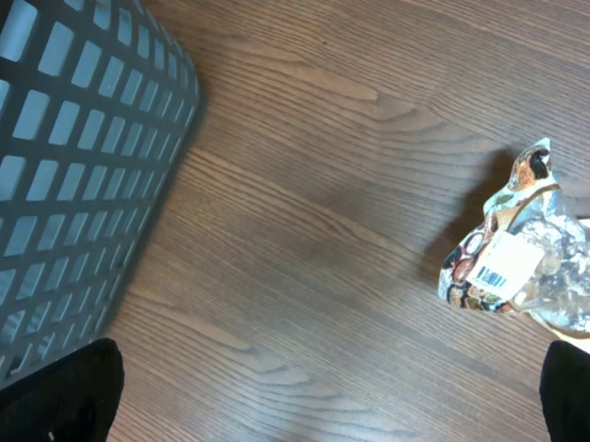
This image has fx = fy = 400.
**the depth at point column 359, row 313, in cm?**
about 38.8 centimetres

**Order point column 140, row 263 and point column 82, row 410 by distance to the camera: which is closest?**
point column 82, row 410

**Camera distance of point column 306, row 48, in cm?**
about 39.5 centimetres

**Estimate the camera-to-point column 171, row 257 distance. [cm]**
about 43.5 centimetres

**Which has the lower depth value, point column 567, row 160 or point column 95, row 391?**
point column 95, row 391

